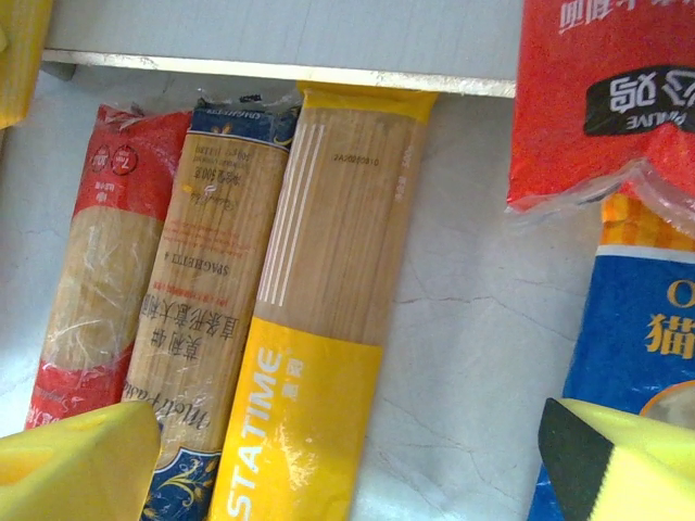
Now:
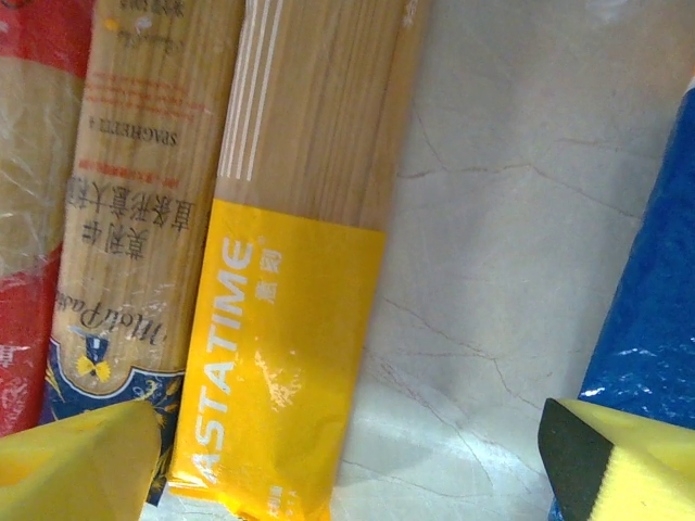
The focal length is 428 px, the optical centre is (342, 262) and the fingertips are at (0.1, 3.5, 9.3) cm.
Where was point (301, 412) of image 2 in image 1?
[314, 491]
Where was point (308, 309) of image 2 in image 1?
[322, 406]
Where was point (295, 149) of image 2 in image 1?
[316, 284]
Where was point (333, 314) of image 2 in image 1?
[342, 410]
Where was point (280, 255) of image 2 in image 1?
[302, 363]
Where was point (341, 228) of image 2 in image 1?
[348, 344]
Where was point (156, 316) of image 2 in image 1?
[203, 406]
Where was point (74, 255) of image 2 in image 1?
[143, 354]
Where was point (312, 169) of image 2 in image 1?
[327, 299]
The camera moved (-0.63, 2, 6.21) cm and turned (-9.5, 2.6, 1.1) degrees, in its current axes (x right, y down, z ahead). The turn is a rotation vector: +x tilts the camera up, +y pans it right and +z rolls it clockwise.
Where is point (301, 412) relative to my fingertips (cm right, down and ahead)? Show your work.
Match in image 1: (314, 491)
Lens distortion: small
Corrected for the turn = (314, 491) rotated by (9.5, -2.6, -1.1) degrees = (300, 408)
Shift in y = 408 - 412 = -4 px, too small to triangulate
Depth ≈ 18.7 cm
Right of the camera = (x - centre x) × depth / focal length = (301 - 342) × 18.7 / 428 = -1.8 cm
Down from the camera = (y - centre y) × depth / focal length = (412 - 262) × 18.7 / 428 = 6.6 cm
Offset = (right, down, depth) - fingertips = (-1.8, 6.6, 18.7) - (0.1, 3.5, 9.3) = (-1.9, 3.1, 9.4) cm
Between the fingers? no
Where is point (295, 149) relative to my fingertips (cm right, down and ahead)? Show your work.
Match in image 1: (316, 284)
Lens distortion: small
Corrected for the turn = (316, 284) rotated by (9.5, -2.6, -1.1) degrees = (296, 213)
Shift in y = 213 - 149 = 64 px
Pixels from centre = 213 - 262 = -49 px
Depth = (focal length × move down - pixels from centre × move ahead) / shift = (428 × 2 - (-49) × 6.21) / 64 = (856 - (-304.29)) / 64 = 1160.29 / 64 = 18.1 cm
Right of the camera = (x - centre x) × depth / focal length = (295 - 342) × 18.1 / 428 = -2.0 cm
Down from the camera = (y - centre y) × depth / focal length = (149 - 262) × 18.1 / 428 = -4.8 cm
Offset = (right, down, depth) - fingertips = (-2.0, -4.8, 18.1) - (0.1, 3.5, 9.3) = (-2.1, -8.3, 8.8) cm
Between the fingers? no
